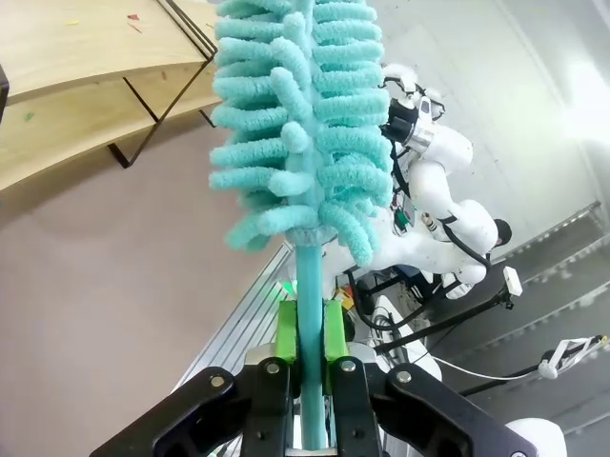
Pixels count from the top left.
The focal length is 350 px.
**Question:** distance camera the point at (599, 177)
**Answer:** 268.4 centimetres

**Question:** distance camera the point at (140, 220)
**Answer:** 70.0 centimetres

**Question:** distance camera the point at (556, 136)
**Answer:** 291.5 centimetres

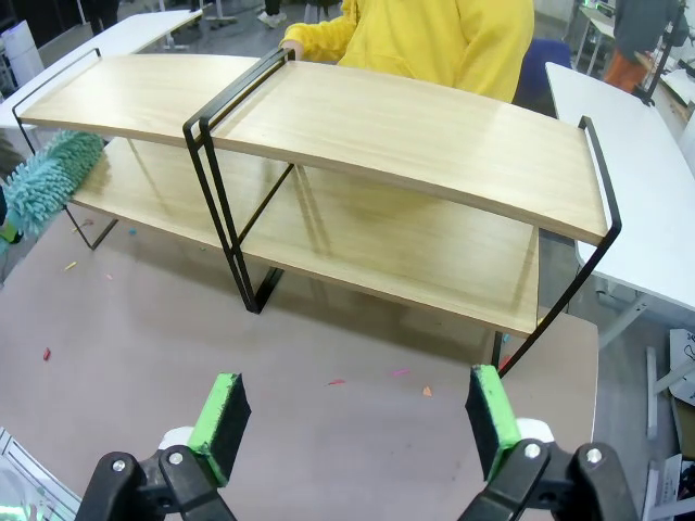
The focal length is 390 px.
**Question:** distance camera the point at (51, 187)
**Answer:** 50.8 centimetres

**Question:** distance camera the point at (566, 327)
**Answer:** 62.6 centimetres

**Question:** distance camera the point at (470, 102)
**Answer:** 42.0 centimetres

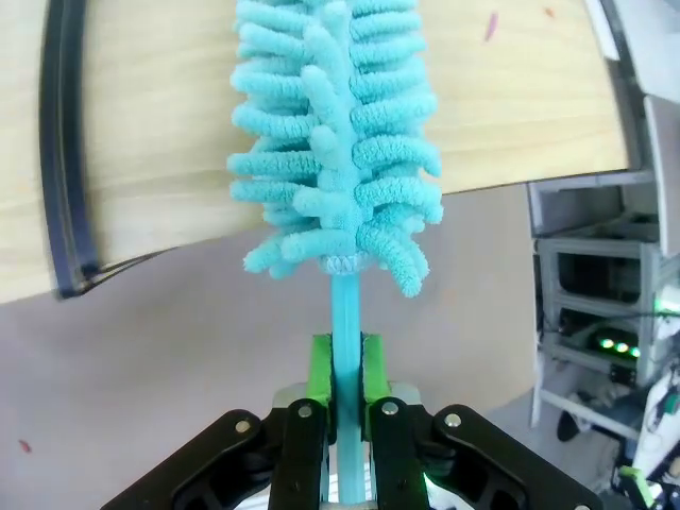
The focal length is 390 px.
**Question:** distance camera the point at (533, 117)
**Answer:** 22.5 centimetres

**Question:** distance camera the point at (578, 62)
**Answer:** 24.2 centimetres

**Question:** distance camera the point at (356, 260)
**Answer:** 11.5 centimetres

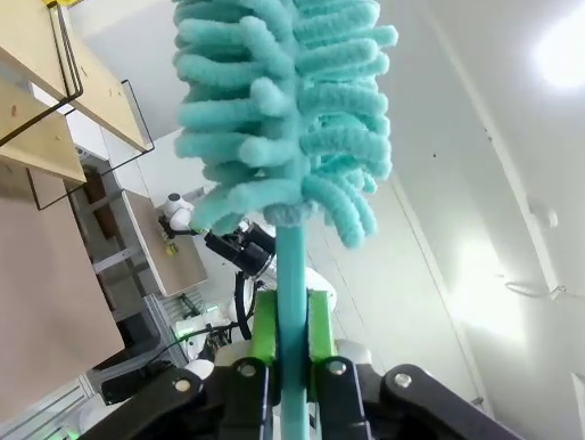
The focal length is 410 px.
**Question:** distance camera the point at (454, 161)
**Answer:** 257.9 centimetres

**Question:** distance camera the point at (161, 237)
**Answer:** 237.0 centimetres

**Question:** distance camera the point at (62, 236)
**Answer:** 101.1 centimetres

